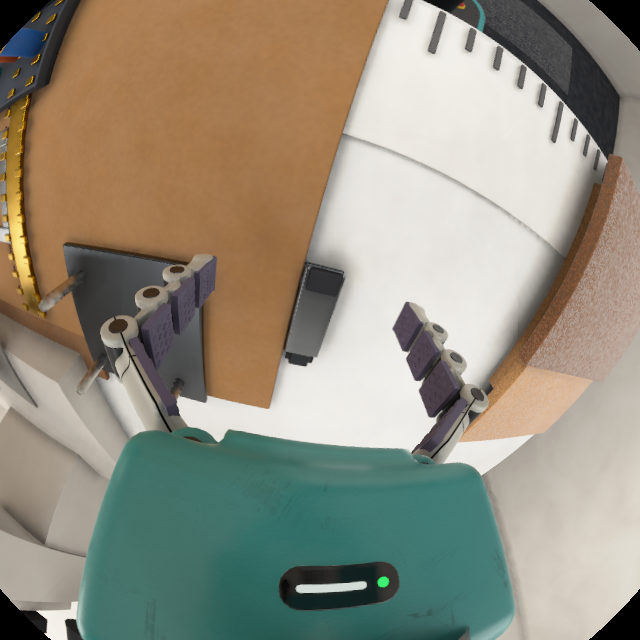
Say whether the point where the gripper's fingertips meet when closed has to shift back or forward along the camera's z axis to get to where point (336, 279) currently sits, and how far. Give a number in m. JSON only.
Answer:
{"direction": "forward", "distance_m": 0.025}

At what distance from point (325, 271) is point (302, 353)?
81 millimetres

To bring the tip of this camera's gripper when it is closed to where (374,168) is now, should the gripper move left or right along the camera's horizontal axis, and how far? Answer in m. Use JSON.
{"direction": "right", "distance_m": 0.043}

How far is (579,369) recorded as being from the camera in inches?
8.62

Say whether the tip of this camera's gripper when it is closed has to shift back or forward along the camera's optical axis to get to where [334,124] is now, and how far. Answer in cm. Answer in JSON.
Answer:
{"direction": "back", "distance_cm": 2.3}

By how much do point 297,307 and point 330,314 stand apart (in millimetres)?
26

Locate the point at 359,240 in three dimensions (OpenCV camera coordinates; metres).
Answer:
(0.030, -0.060, 0.181)

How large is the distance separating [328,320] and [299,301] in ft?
0.09

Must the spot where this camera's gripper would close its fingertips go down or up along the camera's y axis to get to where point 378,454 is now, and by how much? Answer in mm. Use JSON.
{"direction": "down", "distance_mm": 46}

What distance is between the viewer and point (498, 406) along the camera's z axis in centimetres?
25.2

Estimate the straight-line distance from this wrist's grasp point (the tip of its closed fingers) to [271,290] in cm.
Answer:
5.5

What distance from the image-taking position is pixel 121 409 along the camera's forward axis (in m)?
0.32

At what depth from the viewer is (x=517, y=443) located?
0.44 m

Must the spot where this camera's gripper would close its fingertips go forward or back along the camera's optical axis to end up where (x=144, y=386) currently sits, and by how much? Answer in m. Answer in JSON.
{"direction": "back", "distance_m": 0.092}

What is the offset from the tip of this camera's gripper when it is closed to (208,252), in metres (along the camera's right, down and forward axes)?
(-0.079, -0.035, 0.024)

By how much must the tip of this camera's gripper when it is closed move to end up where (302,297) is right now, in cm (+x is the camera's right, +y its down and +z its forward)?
(-0.8, -0.1, 4.0)

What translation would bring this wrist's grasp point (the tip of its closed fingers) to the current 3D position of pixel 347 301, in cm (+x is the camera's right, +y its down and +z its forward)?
(2.9, 0.0, 6.2)

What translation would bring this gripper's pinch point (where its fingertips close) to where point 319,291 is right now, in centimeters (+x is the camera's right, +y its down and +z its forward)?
(0.5, -0.5, 3.0)

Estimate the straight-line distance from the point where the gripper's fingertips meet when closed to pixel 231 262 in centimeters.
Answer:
7.3

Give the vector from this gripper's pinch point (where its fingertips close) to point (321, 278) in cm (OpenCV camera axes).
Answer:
(0.6, -1.3, 2.5)
